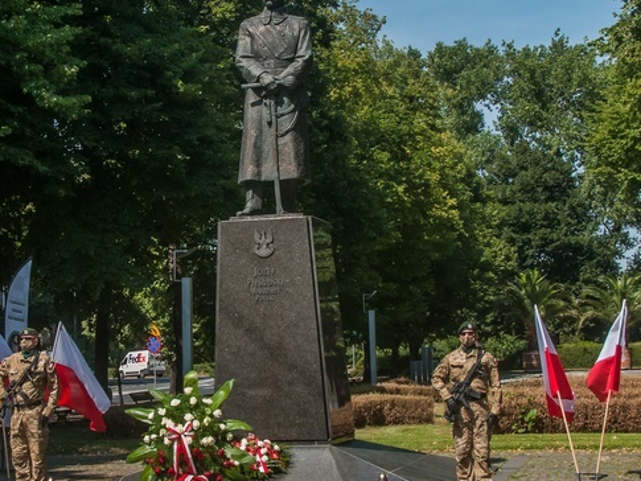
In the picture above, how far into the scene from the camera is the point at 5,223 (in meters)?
32.4

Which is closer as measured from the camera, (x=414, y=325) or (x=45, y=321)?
(x=45, y=321)

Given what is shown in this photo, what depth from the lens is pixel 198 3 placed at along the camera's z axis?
38783 millimetres

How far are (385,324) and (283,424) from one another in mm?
41734

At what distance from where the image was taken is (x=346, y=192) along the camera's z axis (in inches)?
1760

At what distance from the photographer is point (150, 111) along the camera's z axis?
29368 mm

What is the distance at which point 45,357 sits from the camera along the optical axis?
15676mm

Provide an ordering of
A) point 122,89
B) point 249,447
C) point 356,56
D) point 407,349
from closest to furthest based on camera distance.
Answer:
point 249,447 → point 122,89 → point 356,56 → point 407,349

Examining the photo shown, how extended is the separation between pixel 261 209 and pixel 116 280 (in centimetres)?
1401

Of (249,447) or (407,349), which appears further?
(407,349)

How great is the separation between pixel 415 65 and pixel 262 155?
176 ft

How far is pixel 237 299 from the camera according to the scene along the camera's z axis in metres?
15.2

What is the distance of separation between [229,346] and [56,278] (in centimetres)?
1502

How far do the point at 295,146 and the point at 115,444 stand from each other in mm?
14559

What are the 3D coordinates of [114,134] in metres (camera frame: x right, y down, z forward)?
(-4.79, -2.47, 29.73)

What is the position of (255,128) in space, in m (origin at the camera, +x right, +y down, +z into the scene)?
(-0.80, -1.38, 15.95)

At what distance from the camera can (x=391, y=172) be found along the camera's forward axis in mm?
54167

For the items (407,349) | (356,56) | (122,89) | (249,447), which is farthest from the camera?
(407,349)

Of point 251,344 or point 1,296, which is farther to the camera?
point 1,296

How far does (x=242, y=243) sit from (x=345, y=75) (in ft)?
134

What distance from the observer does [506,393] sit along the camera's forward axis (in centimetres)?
2747

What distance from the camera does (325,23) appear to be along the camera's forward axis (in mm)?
47924

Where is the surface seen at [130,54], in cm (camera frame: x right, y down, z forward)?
(-431, -421, 2904)
